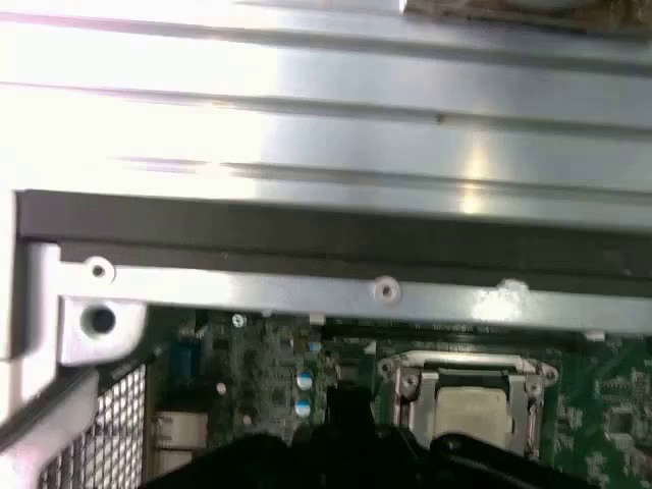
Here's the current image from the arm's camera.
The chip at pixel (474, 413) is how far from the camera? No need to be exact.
~22 centimeters
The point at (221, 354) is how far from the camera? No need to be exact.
~22 centimeters
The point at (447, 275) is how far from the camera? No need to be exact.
~7 centimeters
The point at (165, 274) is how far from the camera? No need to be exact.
~7 centimeters
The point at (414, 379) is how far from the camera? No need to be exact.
~22 centimeters
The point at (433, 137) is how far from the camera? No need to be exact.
~24 centimeters
